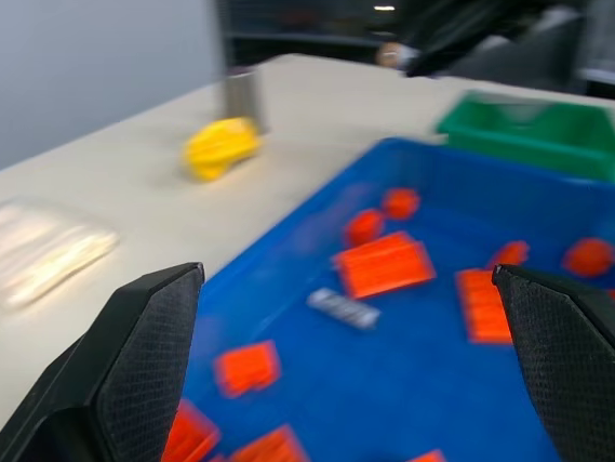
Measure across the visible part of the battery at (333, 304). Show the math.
True size ≈ 4.8 cm
Opposite edges: (311, 294), (375, 322)
Size in the image = √((375 − 311)² + (322 − 294)²) = 70 px
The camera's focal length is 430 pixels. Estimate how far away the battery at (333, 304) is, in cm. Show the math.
Distance from the camera = focal length × true size ÷ size in the image = 430 × 4.8 ÷ 70 = 29.5 cm
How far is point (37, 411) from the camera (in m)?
0.055
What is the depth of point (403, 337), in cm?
27.4
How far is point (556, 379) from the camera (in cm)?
7.7
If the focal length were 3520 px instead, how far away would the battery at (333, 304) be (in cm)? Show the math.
Distance from the camera = focal length × true size ÷ size in the image = 3520 × 4.8 ÷ 70 = 241.4 cm
